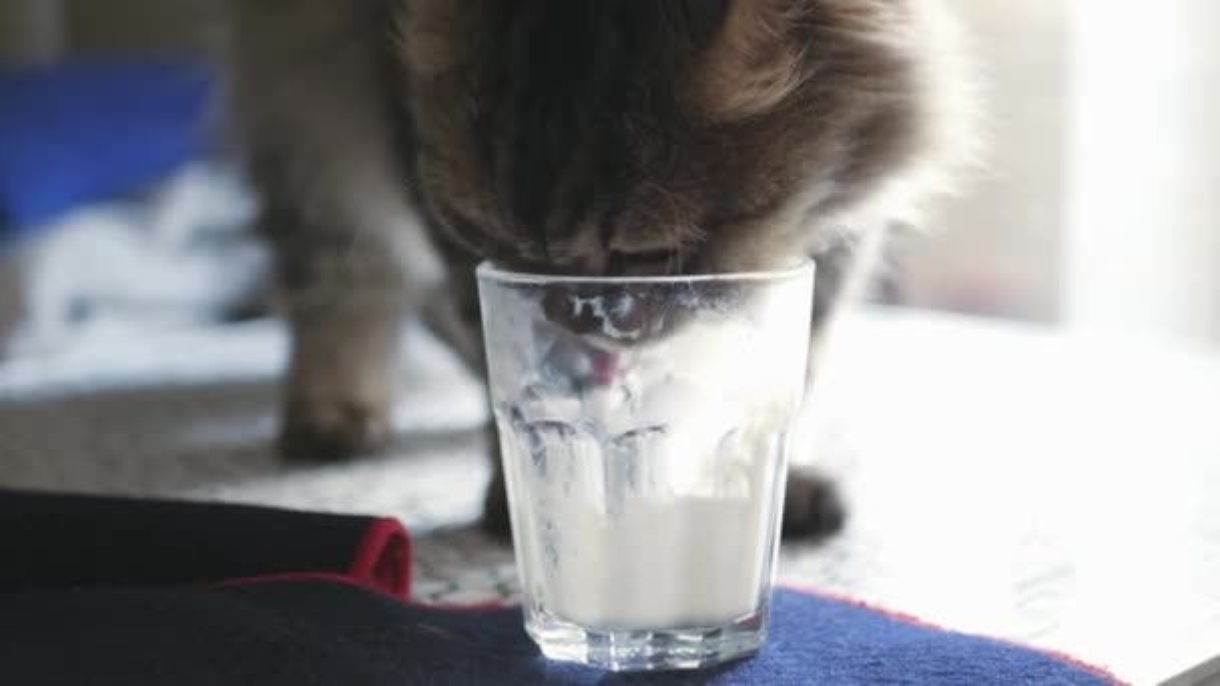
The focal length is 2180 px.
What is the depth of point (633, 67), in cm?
59.7
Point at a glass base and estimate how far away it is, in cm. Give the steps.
Position in the image: (647, 644)
Edges: (530, 636), (761, 644)
Size in pixels = √((761 − 530)² + (644 − 636)²) = 231 px
Real size ≈ 6.1 cm
Depth = focal length × real size / size in pixels = 2180 × 6.1 / 231 = 57.6 cm
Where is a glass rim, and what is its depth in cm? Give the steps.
Position in the image: (705, 277)
Edges: (480, 277), (813, 273)
Size in pixels = √((813 − 480)² + (277 − 273)²) = 333 px
Real size ≈ 8.8 cm
Depth = focal length × real size / size in pixels = 2180 × 8.8 / 333 = 57.6 cm
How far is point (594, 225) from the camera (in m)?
0.609
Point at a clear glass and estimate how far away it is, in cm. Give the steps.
Position in the image: (647, 456)
Edges: (643, 668), (647, 279)
Size in pixels = √((647 − 643)² + (668 − 279)²) = 389 px
Real size ≈ 10.2 cm
Depth = focal length × real size / size in pixels = 2180 × 10.2 / 389 = 57.2 cm
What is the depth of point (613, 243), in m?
0.613
